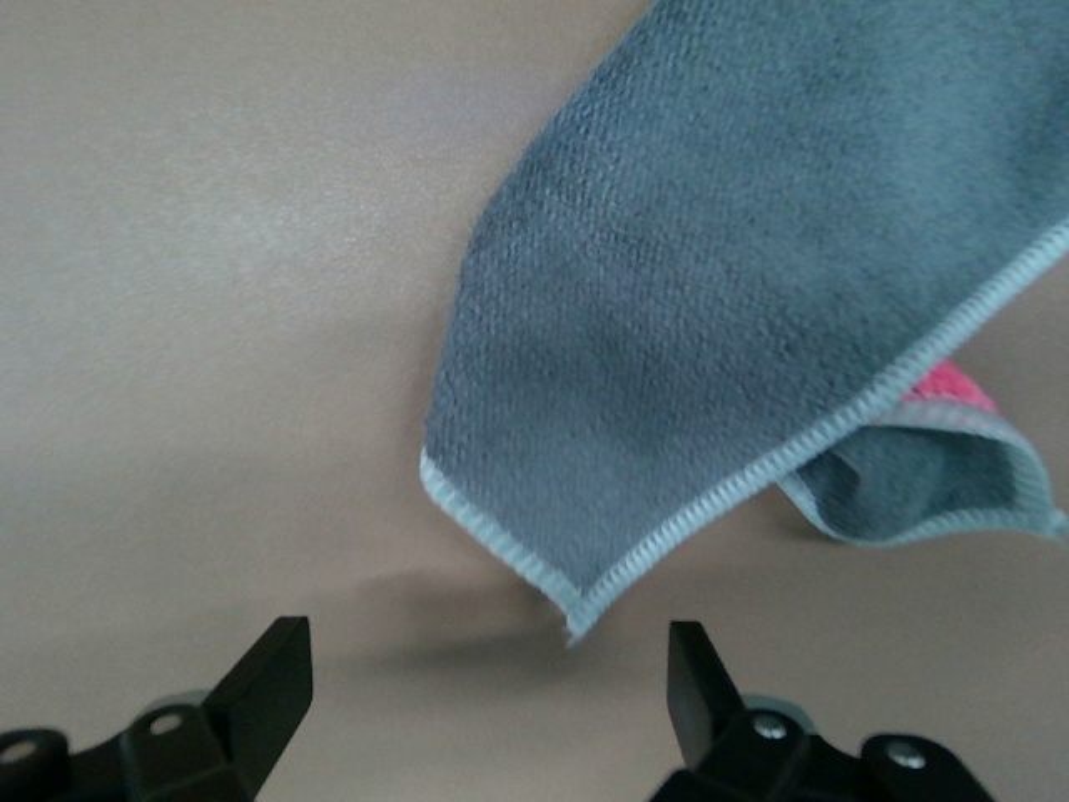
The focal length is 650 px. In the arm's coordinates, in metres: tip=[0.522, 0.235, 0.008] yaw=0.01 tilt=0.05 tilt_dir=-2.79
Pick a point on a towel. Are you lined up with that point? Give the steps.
Towel: at (780, 201)
Spot straight below the gripper: (500, 620)
Offset right in the image ≈ 0.065 m
Offset up in the image ≈ 0.106 m
Image right, in the arm's axes = (cos(yaw), sin(yaw)) = (cos(0.01), sin(0.01)) = (1.000, 0.010)
Image up, in the arm's axes = (-sin(yaw), cos(yaw)) = (-0.010, 1.000)
Move = offset right × image right + offset up × image up = 0.065 × (1.000, 0.010) + 0.106 × (-0.010, 1.000) = (0.064, 0.107) m
Target = tip + move = (0.522, 0.235) + (0.064, 0.107) = (0.586, 0.342) m
Distance to move = √(0.064² + 0.107²) = 0.125 m
Lined up (within 0.02 m)? 0.125 ≥ 0.02, so no
